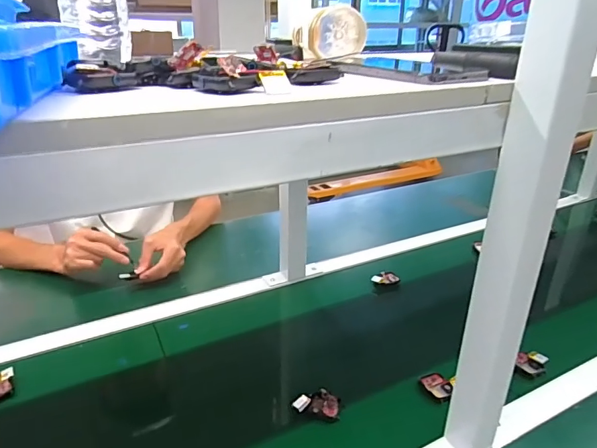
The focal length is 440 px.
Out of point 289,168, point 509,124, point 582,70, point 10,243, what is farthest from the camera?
point 10,243

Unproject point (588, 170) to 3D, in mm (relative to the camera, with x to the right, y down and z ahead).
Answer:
(752, -139, 1162)

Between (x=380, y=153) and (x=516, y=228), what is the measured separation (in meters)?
0.157

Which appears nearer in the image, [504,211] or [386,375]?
[504,211]

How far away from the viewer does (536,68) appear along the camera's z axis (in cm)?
35.2

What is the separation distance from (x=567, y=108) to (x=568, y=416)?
0.410 metres

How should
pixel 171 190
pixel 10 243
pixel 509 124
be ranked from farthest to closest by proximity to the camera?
1. pixel 10 243
2. pixel 509 124
3. pixel 171 190

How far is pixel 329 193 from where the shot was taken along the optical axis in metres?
2.703

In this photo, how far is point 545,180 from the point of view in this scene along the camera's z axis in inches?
14.78

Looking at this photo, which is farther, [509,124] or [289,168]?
[509,124]

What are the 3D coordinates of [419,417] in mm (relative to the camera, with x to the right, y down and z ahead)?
(151, 242, 558)

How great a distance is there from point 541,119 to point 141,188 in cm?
31.0

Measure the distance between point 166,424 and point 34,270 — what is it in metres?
0.462

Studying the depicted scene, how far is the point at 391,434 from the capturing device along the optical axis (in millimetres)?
542

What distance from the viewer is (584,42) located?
332 mm

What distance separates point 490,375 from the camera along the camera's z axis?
45.7 centimetres

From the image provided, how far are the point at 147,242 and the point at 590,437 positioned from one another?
29.08 inches

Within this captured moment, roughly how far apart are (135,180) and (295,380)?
75.3 cm

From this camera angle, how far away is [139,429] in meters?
0.993

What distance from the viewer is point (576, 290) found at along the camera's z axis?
1.300 meters

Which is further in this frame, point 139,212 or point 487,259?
point 139,212

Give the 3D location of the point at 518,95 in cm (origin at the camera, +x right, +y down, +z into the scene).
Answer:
(18.3, -10.7, 36.9)

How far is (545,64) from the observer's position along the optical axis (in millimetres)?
345
